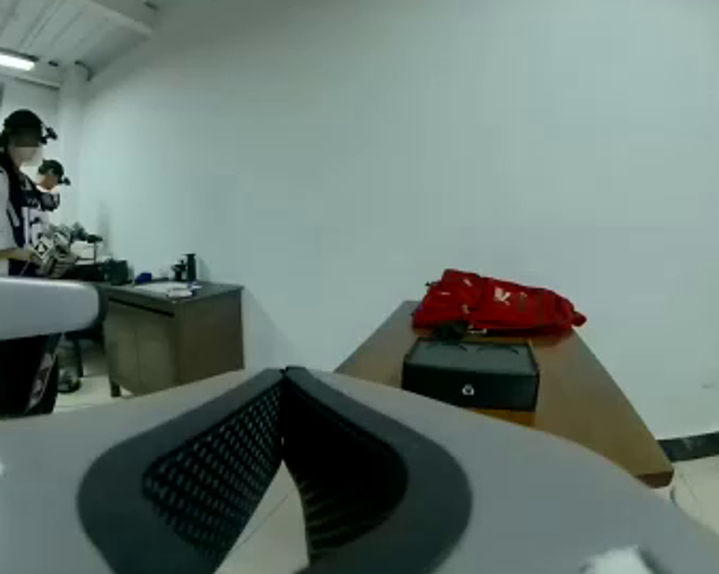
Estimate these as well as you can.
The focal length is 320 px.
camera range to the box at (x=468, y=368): 0.59 m.
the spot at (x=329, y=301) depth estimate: 1.56 m.
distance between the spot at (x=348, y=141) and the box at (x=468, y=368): 1.16 m.
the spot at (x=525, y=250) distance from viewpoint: 1.23 m.
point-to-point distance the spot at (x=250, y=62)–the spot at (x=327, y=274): 1.29 m.
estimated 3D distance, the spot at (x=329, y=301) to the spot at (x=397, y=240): 0.44 m.
